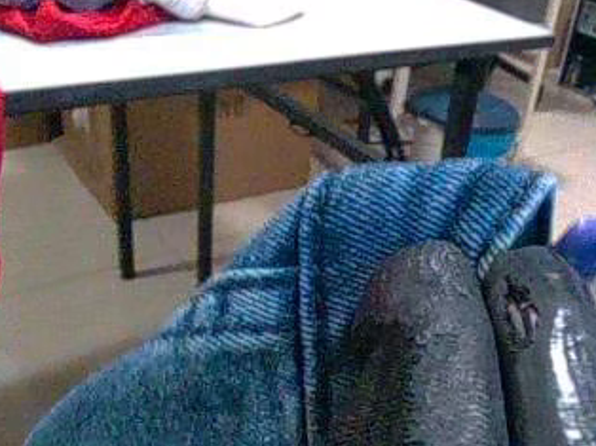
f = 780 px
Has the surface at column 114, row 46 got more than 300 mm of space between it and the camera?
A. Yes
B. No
A
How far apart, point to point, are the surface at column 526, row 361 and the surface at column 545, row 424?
8 mm
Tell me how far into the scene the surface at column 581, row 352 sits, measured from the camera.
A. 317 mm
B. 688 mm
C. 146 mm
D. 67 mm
D
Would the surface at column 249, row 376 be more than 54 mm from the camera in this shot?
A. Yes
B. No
A
